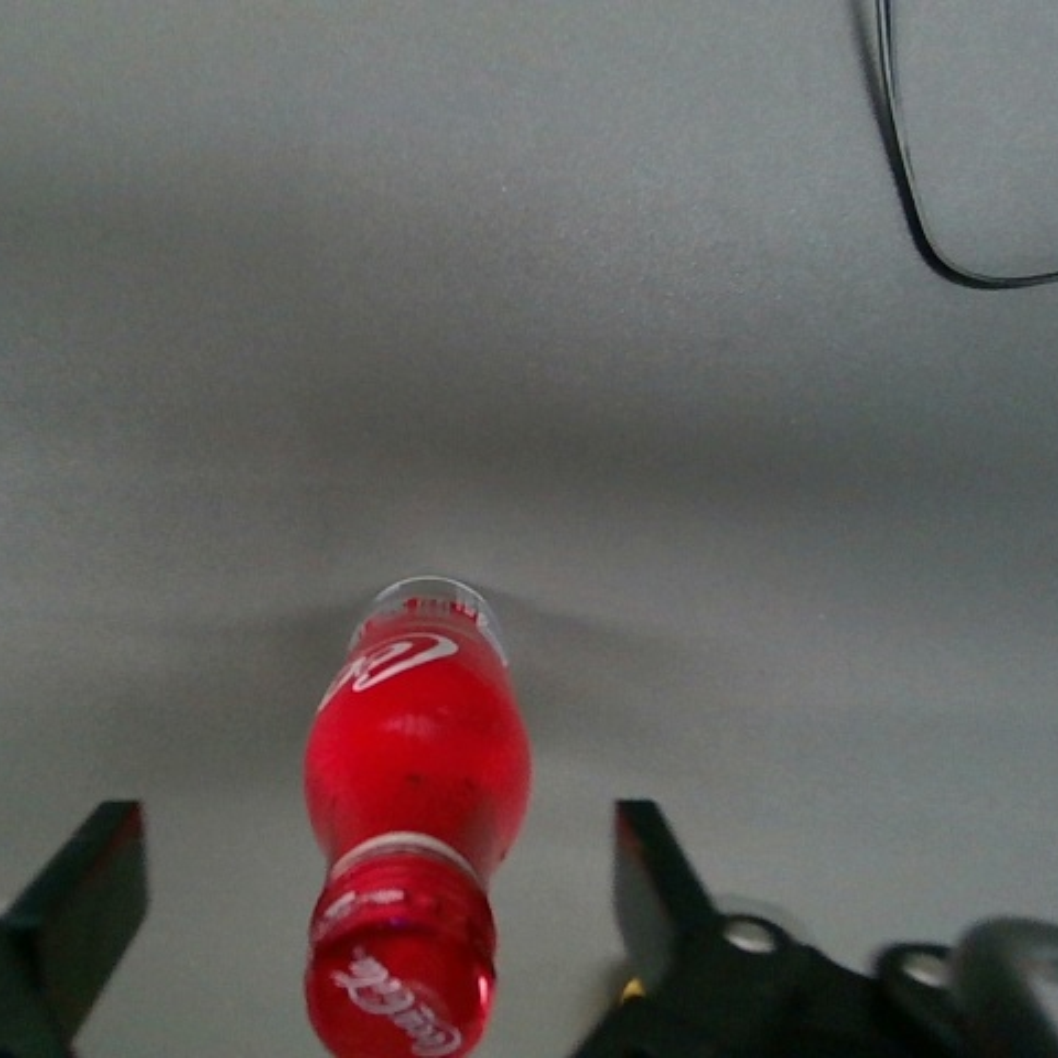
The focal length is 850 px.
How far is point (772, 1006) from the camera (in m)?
0.085
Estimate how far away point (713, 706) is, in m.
0.301
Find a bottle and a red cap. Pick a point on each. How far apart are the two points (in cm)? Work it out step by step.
Bottle: at (419, 748), depth ≈ 16.3 cm
Red cap: at (400, 979), depth ≈ 11.5 cm
Gap across the image ≈ 2.0 cm
Depth gap = 16.3 - 11.5 = 4.8 cm
Straight-line distance = sqrt(gap across the image^2 + depth gap^2) = sqrt(2.0^2 + 4.8^2) = 5.2 cm
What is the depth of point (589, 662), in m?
0.300
